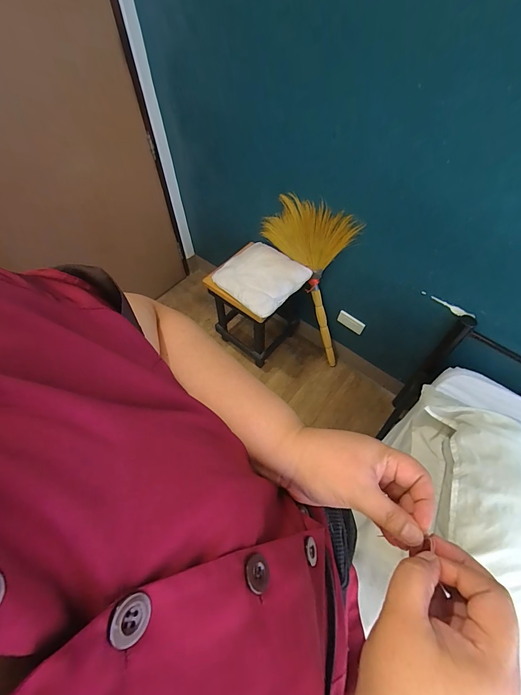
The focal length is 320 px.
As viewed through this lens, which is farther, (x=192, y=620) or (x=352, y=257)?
(x=352, y=257)

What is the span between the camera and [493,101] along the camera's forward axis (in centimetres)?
66.1

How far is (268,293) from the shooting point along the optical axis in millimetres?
1228

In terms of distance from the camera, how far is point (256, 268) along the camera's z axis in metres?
1.290

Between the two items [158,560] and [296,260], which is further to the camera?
[296,260]

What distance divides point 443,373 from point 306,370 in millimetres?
678

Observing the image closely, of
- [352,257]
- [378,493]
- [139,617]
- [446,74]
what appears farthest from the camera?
[352,257]

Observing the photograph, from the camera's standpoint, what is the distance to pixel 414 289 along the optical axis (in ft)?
3.631

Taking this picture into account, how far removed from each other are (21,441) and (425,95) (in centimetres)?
96.0

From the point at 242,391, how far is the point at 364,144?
3.025 feet

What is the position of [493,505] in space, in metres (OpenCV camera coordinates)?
(0.405, 0.272, 0.558)

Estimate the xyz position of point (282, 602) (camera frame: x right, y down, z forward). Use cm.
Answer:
(1.3, 15.1, 19.5)

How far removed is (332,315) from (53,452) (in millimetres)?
1354

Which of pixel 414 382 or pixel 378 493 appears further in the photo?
pixel 414 382

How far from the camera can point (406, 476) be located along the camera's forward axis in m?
0.278

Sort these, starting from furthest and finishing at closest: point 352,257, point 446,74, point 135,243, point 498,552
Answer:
point 135,243 → point 352,257 → point 446,74 → point 498,552

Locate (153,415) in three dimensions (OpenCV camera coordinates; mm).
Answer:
(-71, 45, 217)

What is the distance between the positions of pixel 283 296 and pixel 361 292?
12.03 inches

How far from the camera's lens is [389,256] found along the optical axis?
1087mm

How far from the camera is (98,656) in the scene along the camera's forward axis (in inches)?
5.14

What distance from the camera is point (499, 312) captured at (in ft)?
3.062

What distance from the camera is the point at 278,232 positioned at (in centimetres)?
129.6

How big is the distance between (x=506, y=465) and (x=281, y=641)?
0.606 meters
